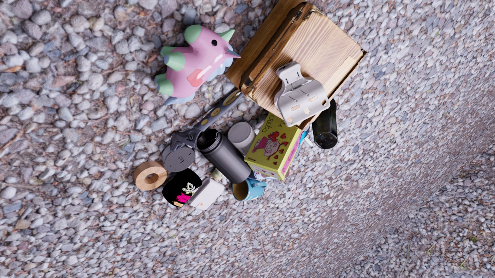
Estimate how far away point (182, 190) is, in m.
1.052
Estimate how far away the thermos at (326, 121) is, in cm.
115.4
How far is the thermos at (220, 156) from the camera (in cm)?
107.4
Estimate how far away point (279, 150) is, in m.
1.048
